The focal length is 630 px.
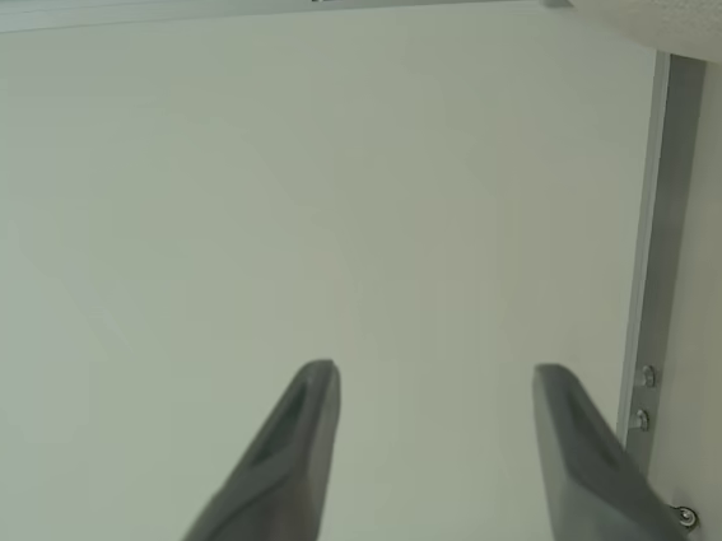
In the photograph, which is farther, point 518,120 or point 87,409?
point 87,409

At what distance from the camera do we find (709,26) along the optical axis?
28.3cm

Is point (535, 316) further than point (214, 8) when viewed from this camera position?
Yes

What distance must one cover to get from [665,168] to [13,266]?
0.896m

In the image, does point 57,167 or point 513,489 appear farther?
point 513,489

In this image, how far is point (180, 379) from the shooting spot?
0.926 m

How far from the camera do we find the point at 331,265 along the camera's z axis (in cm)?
87.4

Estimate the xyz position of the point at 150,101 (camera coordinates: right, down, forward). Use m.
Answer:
(-0.251, -0.201, 0.794)

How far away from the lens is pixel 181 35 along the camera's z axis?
2.526ft

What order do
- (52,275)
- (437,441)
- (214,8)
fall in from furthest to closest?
(437,441), (52,275), (214,8)

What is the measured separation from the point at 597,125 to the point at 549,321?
28.6cm

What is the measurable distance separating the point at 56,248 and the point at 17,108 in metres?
0.176

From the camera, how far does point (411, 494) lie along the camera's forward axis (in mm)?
1020

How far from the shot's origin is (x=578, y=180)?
0.842m

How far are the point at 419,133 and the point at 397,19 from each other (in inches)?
5.28

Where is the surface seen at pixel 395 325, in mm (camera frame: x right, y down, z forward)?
(51, 82, 910)

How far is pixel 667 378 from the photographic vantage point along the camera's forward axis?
3.151 ft

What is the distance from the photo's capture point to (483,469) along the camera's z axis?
1010 mm

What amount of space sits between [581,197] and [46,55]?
2.252 ft

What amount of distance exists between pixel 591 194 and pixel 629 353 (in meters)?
0.271

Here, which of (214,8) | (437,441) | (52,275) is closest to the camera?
(214,8)

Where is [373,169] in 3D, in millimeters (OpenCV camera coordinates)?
(18, -129, 830)

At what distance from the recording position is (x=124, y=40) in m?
0.769
